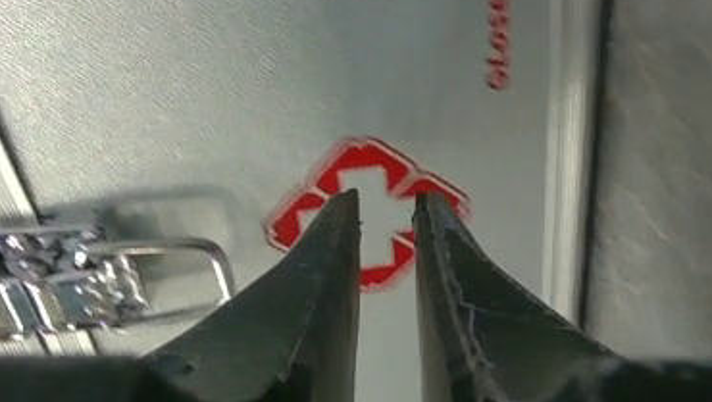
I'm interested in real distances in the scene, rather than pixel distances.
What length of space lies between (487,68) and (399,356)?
8.0 centimetres

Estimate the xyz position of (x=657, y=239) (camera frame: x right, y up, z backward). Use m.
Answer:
(0.049, -0.006, -0.135)

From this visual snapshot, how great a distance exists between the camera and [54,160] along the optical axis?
0.510ft

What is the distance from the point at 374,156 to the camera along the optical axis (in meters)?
0.164

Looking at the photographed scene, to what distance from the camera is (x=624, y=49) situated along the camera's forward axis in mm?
135

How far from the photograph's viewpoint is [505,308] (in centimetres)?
9.2

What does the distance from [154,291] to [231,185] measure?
30 mm

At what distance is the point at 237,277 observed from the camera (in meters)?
0.179

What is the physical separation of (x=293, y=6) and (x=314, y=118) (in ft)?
0.078

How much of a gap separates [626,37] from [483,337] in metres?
0.073

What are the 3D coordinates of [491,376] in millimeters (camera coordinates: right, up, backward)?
(11, -14, -71)

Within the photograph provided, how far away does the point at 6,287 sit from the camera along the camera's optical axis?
168 mm

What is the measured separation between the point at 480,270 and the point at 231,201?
74mm

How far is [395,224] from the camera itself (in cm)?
17.6

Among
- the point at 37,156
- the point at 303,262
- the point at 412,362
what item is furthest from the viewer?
the point at 412,362

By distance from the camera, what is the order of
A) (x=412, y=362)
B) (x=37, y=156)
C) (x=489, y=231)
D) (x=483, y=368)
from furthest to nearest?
(x=412, y=362), (x=489, y=231), (x=37, y=156), (x=483, y=368)

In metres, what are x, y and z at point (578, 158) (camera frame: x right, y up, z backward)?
(0.045, 0.009, -0.167)

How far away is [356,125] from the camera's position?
0.158m

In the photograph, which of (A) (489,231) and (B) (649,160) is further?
(A) (489,231)

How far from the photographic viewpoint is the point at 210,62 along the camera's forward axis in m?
0.146

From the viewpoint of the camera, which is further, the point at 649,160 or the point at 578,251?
the point at 578,251

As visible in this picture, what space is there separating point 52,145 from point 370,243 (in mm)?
66

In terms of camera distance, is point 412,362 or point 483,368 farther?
point 412,362
